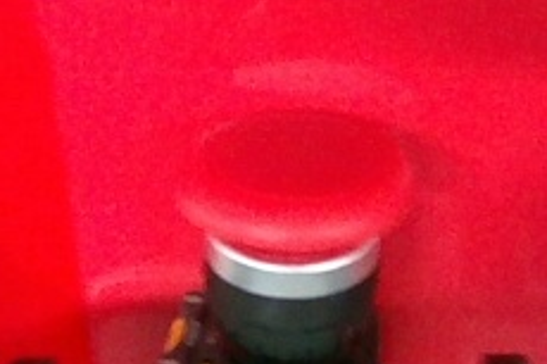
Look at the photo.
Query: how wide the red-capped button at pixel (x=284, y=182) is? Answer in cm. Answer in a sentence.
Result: The true width of the red-capped button at pixel (x=284, y=182) is 3.6 centimetres.
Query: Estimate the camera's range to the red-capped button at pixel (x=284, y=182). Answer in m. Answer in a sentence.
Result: The red-capped button at pixel (x=284, y=182) appears at a camera distance of 0.147 metres.
